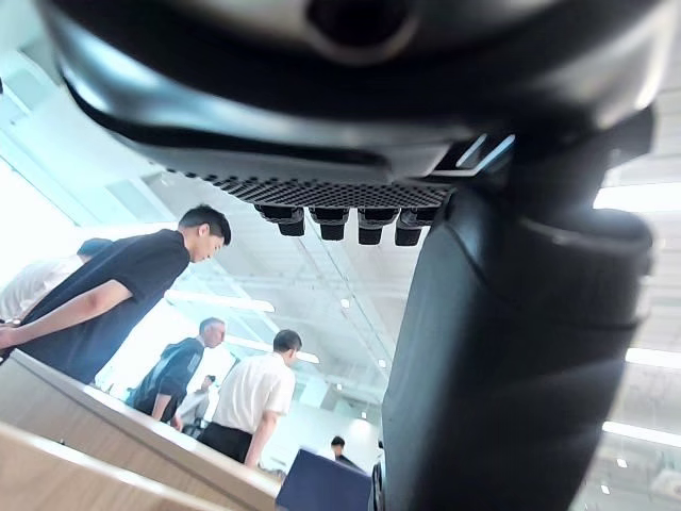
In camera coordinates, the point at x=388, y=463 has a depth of 7.2 cm.
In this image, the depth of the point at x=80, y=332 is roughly 98.3 cm.
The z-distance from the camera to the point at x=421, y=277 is 6.9 cm.
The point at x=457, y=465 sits 5.9 cm from the camera.
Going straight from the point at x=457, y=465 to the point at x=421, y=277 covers 3.7 cm.
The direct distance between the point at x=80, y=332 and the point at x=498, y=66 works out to 130.1 cm.
